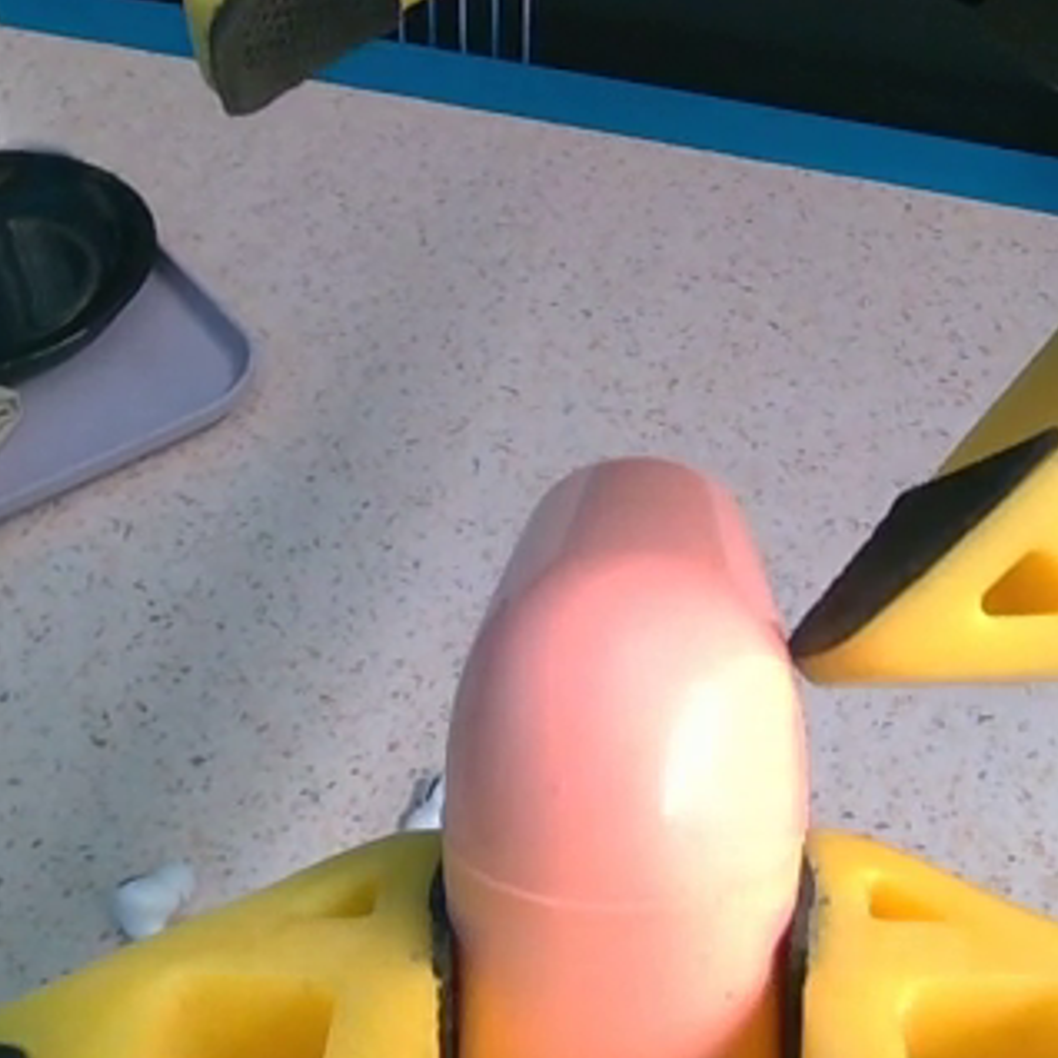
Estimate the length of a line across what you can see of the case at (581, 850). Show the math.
Actual span ≈ 2.0 cm
Endpoints: (447, 850), (803, 850)
Span in pixels = 803 − 447 = 356 px
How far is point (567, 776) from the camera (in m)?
0.07
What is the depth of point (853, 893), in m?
0.08
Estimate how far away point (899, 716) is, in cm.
41.1
